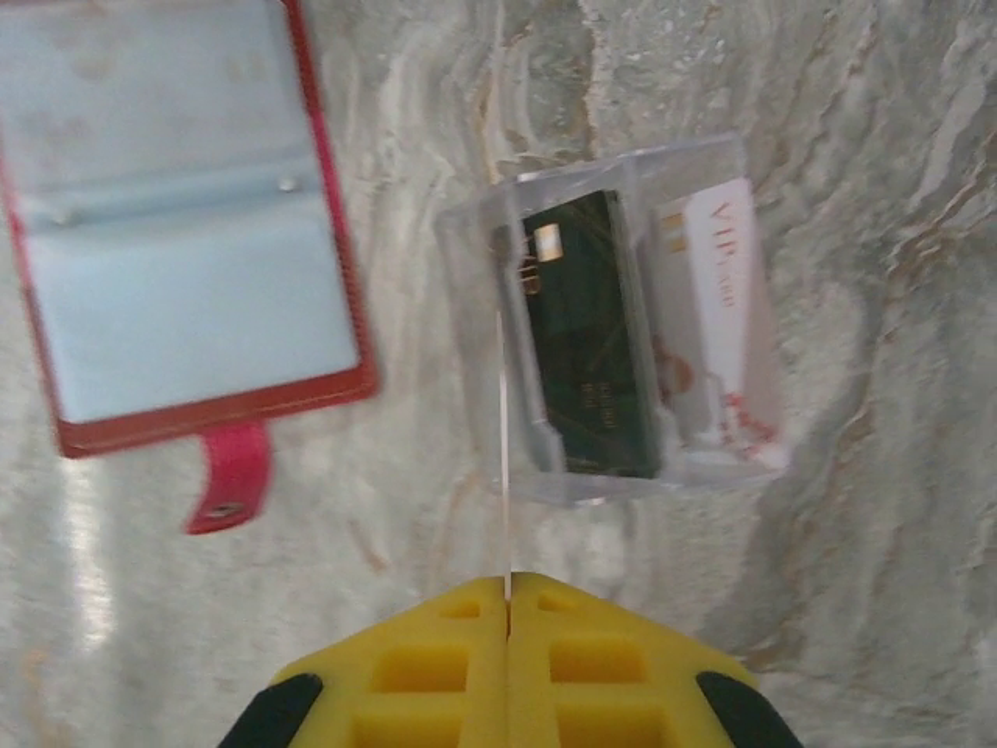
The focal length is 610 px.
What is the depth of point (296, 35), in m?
0.20
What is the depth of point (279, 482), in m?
0.21
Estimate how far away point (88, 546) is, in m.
0.20
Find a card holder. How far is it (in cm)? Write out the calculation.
Position in the image: (172, 190)
Opposite edges: (15, 236), (334, 170)
Size in the image = sqrt((334 - 15)^2 + (236 - 170)^2) = 326 px
Physical size: about 10.1 cm
Distance = focal length * physical size / size in the image = 610 * 10.1 / 326 = 18.9 cm
